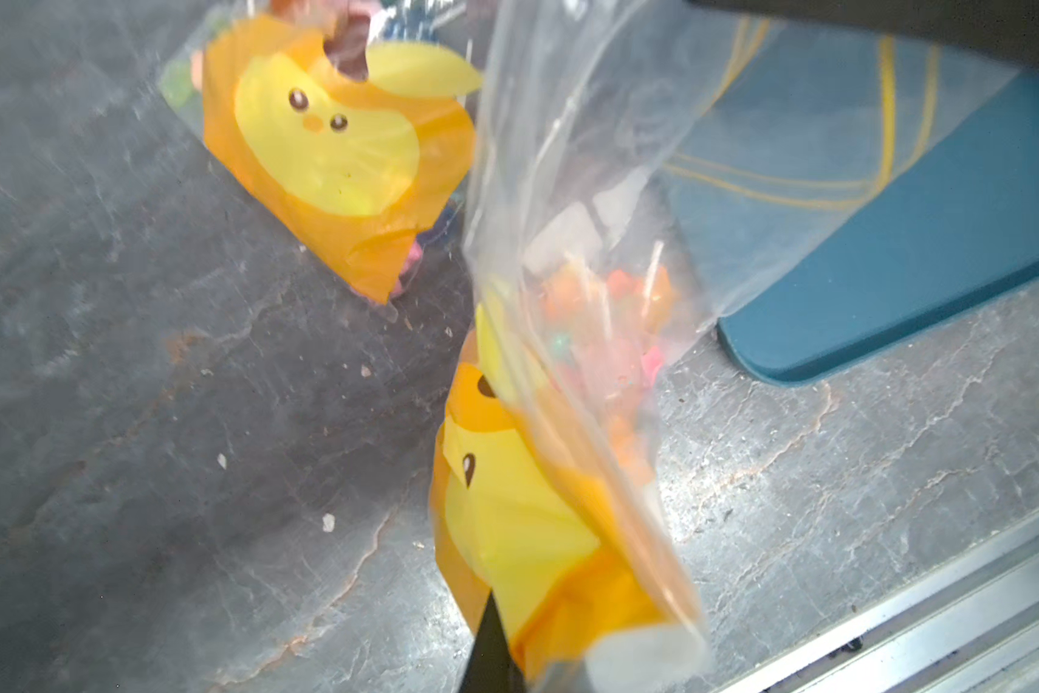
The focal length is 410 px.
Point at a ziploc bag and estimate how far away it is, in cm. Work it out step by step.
Pixel: (340, 130)
Opposite edges: (261, 202), (415, 29)
Size in the image = √((415 − 261)² + (202 − 29)²) = 232 px
True size ≈ 10.2 cm
Distance = focal length × true size ÷ size in the image = 410 × 10.2 ÷ 232 = 18.0 cm
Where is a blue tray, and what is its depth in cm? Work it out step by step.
Pixel: (988, 216)
Opposite edges: (882, 193), (975, 306)
Size in the image = √((975 − 882)² + (306 − 193)²) = 146 px
True size ≈ 7.9 cm
Distance = focal length × true size ÷ size in the image = 410 × 7.9 ÷ 146 = 22.2 cm
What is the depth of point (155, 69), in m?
0.214
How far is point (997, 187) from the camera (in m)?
0.244
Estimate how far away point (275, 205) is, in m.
0.189
